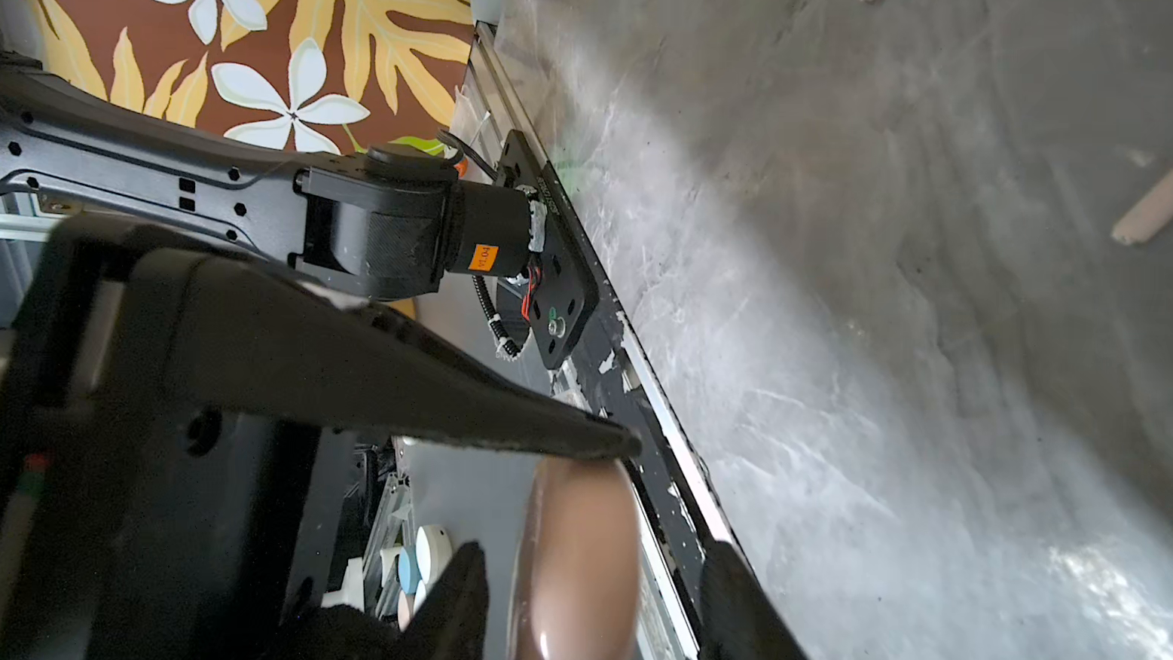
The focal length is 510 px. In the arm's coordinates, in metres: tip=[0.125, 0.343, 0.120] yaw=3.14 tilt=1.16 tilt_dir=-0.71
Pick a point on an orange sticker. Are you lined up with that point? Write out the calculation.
Orange sticker: pixel (483, 261)
Spot straight below the gripper: (917, 505)
Gap right in the picture ≈ -0.247 m
Gap up in the picture ≈ 0.111 m
Picture right, in the arm's axes = (cos(yaw), sin(yaw)) = (cos(3.14), sin(3.14)) = (-1.000, 0.002)
Picture up, in the arm's axes = (-sin(yaw), cos(yaw)) = (-0.002, -1.000)
Move = gap right · picture right + gap up · picture up = -0.247 · (-1.000, 0.002) + 0.111 · (-0.002, -1.000) = (0.247, -0.111) m
Target = tip + move = (0.125, 0.343) + (0.247, -0.111) = (0.372, 0.232) m
Length of the move = √(0.247² + (-0.111)²) = 0.271 m
Lined up (within 0.02 m)? 0.271 ≥ 0.02, so no
